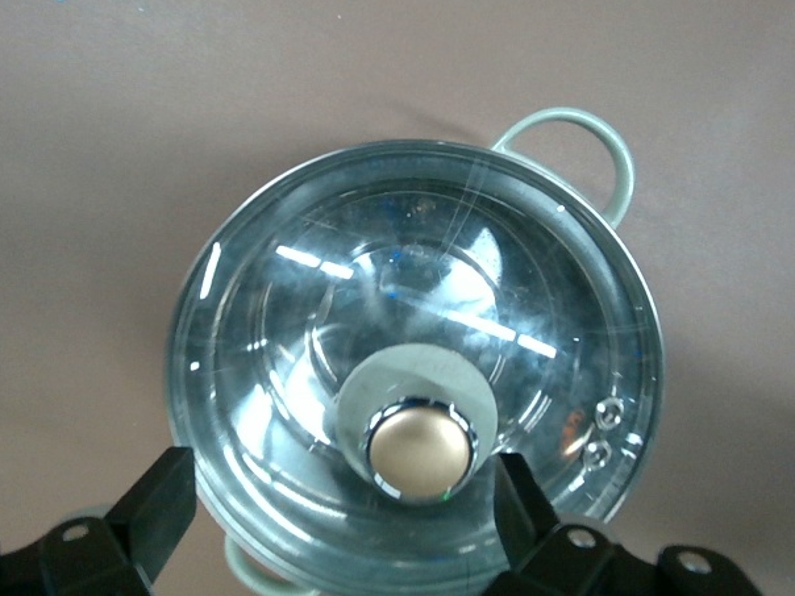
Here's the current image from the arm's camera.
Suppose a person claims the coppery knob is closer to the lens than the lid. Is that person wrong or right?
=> Right.
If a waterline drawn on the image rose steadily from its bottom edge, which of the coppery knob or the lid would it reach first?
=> The coppery knob.
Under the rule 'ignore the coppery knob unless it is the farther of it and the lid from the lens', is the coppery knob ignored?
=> Yes.
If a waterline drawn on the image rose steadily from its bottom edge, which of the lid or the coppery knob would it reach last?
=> The lid.
